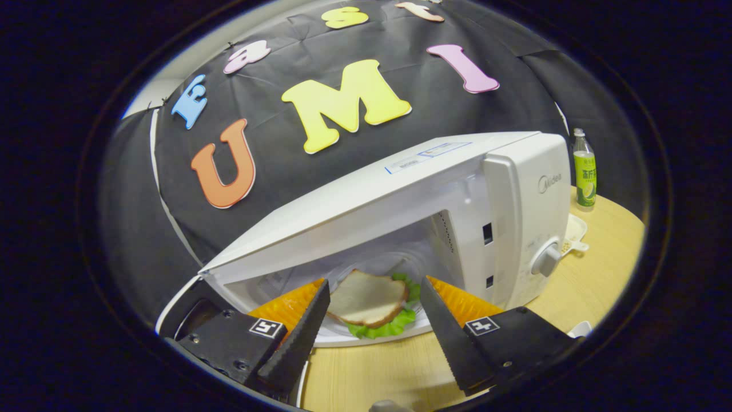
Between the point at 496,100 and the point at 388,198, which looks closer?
the point at 388,198

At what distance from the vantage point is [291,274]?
349 millimetres

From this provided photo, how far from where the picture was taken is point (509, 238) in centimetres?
11.5

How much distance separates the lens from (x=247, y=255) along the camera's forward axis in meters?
0.131

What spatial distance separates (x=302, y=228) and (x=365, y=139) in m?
0.445

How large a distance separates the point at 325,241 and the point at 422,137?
48.9 cm

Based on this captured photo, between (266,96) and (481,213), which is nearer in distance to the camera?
(481,213)

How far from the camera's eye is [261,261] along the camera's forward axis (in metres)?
0.134

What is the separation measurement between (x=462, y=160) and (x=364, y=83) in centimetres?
54.0

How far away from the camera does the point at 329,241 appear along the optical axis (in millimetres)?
124

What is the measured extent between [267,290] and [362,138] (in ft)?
1.582

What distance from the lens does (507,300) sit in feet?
0.467

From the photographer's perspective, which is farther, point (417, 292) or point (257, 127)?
point (257, 127)

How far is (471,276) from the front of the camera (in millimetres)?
150

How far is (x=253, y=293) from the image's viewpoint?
18.8cm

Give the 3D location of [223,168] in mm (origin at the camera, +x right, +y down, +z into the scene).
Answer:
(-516, -168, 483)

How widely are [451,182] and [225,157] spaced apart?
68.9 cm

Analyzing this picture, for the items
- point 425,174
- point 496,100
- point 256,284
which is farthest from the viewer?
point 496,100

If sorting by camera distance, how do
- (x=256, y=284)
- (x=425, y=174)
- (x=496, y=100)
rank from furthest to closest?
(x=496, y=100) → (x=256, y=284) → (x=425, y=174)

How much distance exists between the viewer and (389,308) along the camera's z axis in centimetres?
21.7

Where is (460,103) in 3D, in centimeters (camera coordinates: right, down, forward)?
(29.1, -38.3, 43.6)

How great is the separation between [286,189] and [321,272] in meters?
0.302

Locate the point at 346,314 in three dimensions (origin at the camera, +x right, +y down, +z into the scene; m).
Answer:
(-0.033, 0.175, 0.230)
